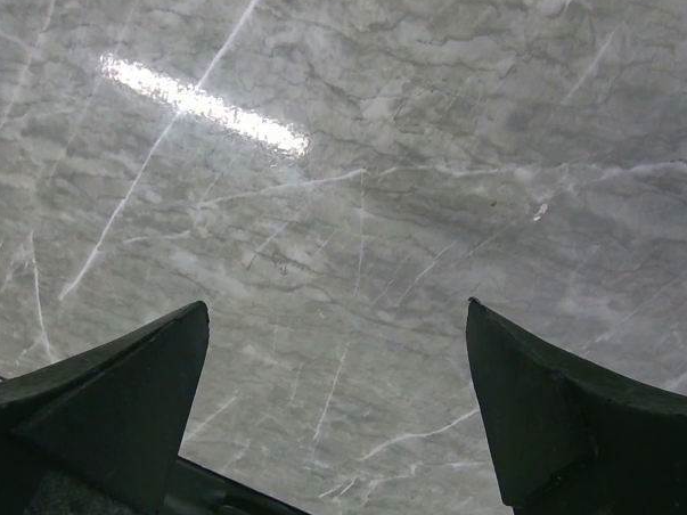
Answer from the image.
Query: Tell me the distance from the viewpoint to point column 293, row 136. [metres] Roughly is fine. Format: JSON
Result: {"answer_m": 0.21}
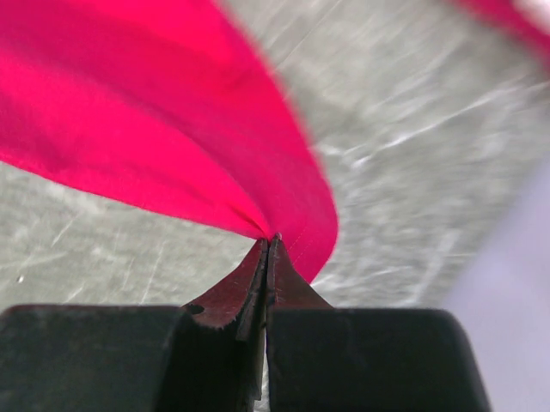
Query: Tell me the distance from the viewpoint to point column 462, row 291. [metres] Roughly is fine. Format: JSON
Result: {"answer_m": 0.40}
